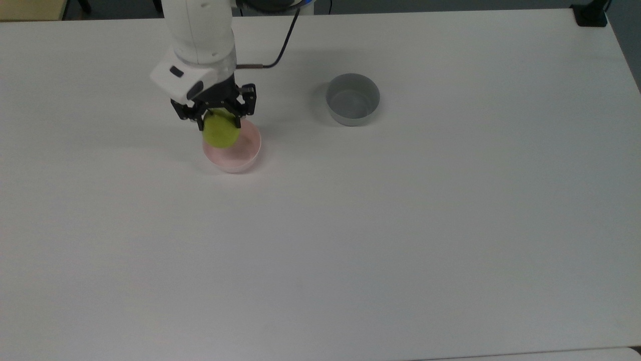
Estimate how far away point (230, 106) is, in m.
0.764
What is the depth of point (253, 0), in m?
0.620
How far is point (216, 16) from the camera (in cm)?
55.7
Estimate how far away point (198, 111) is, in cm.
76.3
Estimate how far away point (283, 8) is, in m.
0.642
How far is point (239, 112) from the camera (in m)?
0.794
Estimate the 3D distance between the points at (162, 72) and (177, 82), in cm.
2.8
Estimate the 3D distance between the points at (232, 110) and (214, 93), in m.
0.083
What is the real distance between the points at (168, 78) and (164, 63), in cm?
2.4
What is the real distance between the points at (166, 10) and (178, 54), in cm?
7.9
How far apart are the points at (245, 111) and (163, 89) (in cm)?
19.2
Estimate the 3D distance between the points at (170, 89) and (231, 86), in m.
0.112
